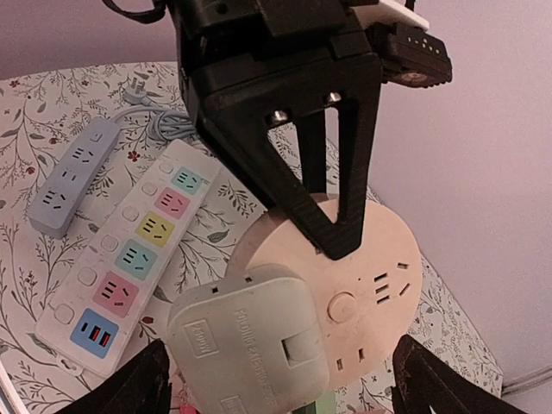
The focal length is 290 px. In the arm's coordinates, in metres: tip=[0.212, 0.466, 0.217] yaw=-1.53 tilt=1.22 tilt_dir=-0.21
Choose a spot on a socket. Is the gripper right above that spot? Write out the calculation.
Socket: pixel (53, 209)
Where the gripper would land: (272, 359)
Error right in the picture ≈ -0.146 m
Error up in the picture ≈ 0.133 m
Picture right, in the arm's axes = (cos(yaw), sin(yaw)) = (cos(-1.53), sin(-1.53)) = (0.041, -0.999)
Picture up, in the arm's axes = (-sin(yaw), cos(yaw)) = (0.999, 0.041)
Move = error right × picture right + error up × picture up = -0.146 × (0.041, -0.999) + 0.133 × (0.999, 0.041) = (0.127, 0.151) m
Target = tip + move = (0.212, 0.466) + (0.127, 0.151) = (0.339, 0.617) m
Distance to move = √(0.127² + 0.151²) = 0.197 m
Lined up (within 0.02 m)? 0.197 ≥ 0.02, so no
